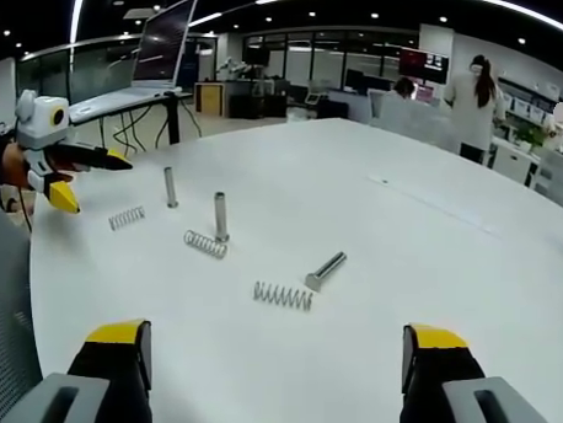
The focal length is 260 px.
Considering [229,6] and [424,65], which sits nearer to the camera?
[424,65]

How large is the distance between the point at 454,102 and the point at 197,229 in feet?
7.870

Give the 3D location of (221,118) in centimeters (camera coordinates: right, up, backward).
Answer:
(-117.9, 186.1, -488.3)

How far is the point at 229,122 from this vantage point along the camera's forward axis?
4537 mm

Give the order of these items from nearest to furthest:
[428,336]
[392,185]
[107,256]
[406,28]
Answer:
[428,336]
[107,256]
[392,185]
[406,28]

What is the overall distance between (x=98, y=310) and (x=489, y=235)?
22.08 inches

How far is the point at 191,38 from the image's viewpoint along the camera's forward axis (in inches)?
201.49

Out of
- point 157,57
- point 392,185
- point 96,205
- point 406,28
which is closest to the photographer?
point 96,205

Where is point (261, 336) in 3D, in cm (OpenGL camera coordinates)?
(-1.6, -10.0, -19.2)

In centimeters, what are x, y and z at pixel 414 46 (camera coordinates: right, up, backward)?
(284.7, 348.3, -415.6)

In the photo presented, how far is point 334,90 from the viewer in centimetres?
469.1

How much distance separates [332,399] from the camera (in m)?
0.146

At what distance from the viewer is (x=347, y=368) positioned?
0.554 feet

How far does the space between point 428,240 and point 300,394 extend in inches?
10.91

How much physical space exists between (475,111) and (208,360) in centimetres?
244.3

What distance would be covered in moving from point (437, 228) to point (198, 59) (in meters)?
6.639

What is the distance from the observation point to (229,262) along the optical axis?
267 millimetres

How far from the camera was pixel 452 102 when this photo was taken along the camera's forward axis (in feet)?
5.998

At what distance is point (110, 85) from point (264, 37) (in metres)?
3.892

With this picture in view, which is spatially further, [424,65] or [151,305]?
[424,65]

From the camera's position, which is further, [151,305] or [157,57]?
[157,57]

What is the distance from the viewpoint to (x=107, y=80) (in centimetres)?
421.2

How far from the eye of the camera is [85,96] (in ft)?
13.239
